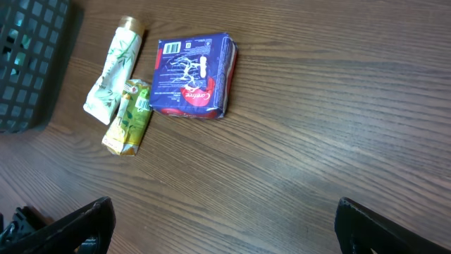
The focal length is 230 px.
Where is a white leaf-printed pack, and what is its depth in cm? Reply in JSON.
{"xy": [103, 95], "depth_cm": 42.7}
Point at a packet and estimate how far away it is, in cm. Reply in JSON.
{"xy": [122, 137], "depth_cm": 39.6}
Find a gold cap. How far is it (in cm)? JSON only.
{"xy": [129, 22], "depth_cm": 43.3}
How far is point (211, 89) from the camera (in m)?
0.322
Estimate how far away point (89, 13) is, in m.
0.561
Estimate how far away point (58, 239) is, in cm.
6.5
